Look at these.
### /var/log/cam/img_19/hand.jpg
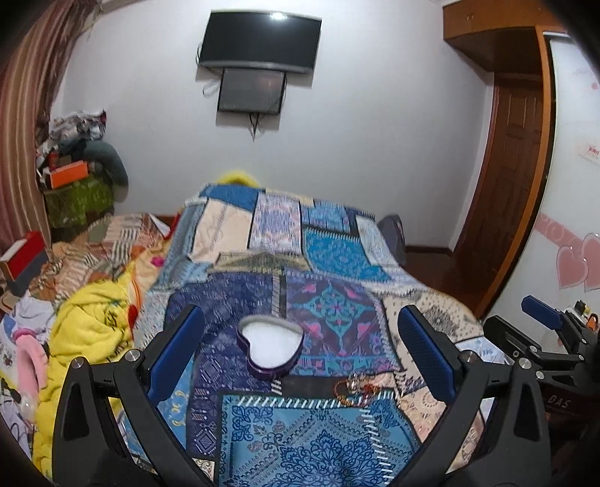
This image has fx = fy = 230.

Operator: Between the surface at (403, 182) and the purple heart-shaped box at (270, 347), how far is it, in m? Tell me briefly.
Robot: About 1.743 m, straight-line.
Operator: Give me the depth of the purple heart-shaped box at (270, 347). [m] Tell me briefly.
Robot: Its depth is about 0.302 m.
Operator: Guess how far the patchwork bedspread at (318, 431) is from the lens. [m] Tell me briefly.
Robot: Somewhere near 0.206 m.
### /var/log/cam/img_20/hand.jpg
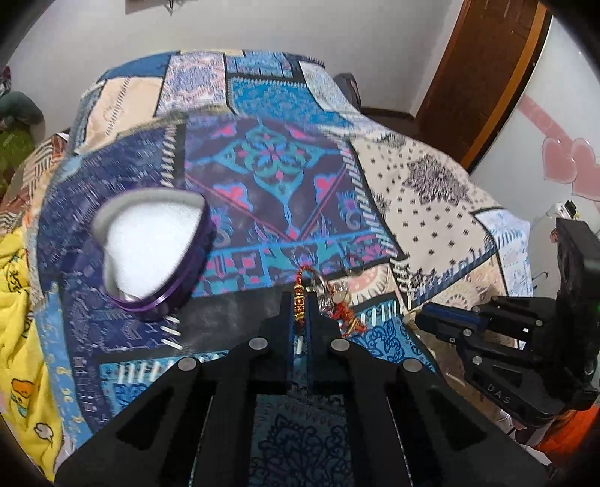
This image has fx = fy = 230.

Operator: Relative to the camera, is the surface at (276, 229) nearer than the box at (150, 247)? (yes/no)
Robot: No.
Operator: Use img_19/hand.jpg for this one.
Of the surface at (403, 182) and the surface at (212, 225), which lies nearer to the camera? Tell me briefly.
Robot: The surface at (212, 225), it seems.
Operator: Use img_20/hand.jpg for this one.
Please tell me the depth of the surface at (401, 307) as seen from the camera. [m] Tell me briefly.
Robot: The camera is 0.185 m from the surface at (401, 307).
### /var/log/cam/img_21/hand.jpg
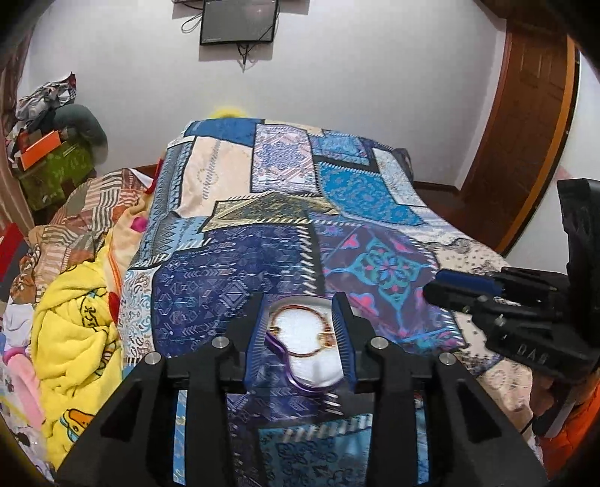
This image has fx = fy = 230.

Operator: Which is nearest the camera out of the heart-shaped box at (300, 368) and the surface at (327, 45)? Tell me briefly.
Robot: The heart-shaped box at (300, 368) is closest.
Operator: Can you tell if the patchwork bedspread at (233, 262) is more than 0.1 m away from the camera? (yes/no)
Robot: Yes.
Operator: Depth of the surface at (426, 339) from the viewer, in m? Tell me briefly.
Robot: Looks like 0.245 m.
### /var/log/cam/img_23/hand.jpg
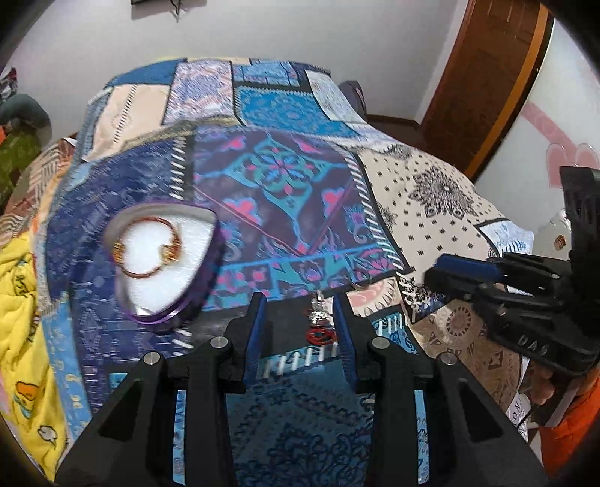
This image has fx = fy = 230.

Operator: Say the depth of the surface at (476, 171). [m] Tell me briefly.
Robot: 0.908 m.
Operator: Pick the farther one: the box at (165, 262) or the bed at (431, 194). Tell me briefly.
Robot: I'd go with the bed.
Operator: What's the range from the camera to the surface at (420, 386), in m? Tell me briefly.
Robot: Maybe 0.063 m.
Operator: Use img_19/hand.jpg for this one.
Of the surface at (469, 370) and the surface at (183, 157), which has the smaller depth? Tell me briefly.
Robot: The closer one is the surface at (469, 370).
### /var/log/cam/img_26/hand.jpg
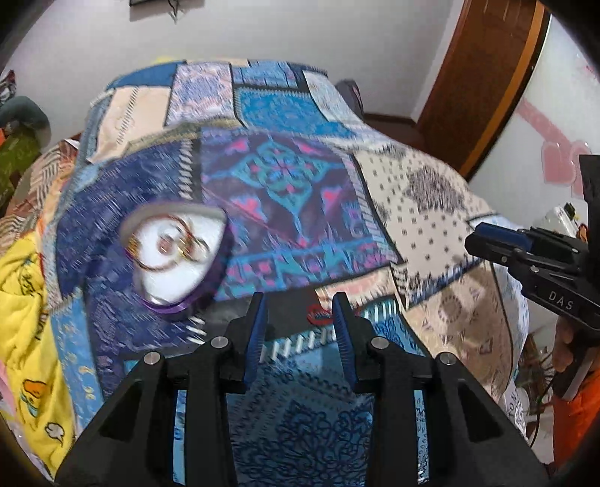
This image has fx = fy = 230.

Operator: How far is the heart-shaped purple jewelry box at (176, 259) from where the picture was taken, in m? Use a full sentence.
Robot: The heart-shaped purple jewelry box at (176, 259) sits about 0.161 m away.
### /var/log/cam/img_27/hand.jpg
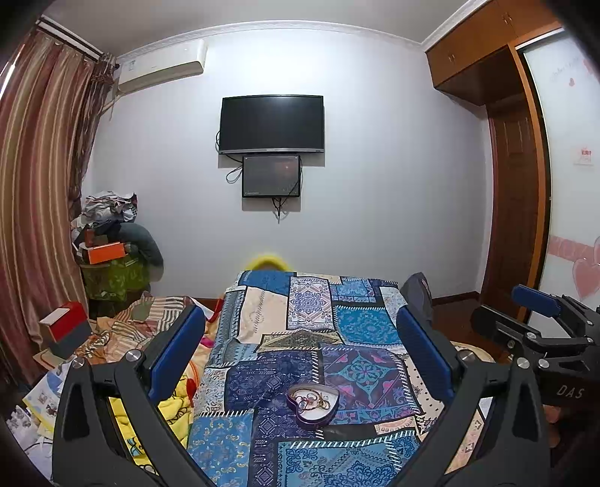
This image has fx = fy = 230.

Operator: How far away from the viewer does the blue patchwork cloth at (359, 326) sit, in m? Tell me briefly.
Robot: 0.773 m, roughly.
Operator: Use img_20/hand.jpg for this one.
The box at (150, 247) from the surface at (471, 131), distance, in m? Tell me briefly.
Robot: Around 1.942 m.
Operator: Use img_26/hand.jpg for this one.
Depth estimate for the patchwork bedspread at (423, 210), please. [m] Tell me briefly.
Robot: The depth is 0.265 m.
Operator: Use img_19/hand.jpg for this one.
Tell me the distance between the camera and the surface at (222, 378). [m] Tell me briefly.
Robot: I'd say 0.257 m.
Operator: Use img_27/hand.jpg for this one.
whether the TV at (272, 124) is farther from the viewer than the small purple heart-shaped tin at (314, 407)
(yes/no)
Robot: Yes.
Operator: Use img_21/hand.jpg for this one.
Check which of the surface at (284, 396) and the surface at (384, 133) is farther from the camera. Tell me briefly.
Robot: The surface at (384, 133).
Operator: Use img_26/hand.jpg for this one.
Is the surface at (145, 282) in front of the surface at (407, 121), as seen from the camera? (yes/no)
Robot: Yes.
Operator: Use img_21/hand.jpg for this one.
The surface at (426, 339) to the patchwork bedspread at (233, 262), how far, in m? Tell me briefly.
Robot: I'd say 0.263 m.
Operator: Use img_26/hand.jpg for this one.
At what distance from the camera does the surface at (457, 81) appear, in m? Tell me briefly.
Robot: Roughly 1.192 m from the viewpoint.
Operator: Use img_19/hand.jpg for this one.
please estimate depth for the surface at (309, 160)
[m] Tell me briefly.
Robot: I'd estimate 1.503 m.
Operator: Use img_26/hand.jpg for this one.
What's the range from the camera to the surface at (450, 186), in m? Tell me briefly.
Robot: The camera is 0.289 m from the surface at (450, 186).
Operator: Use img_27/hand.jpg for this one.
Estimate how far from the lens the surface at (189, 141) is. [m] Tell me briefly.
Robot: Estimated at 1.471 m.
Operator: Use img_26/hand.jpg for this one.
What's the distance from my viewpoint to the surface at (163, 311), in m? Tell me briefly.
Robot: The camera is 0.135 m from the surface at (163, 311).
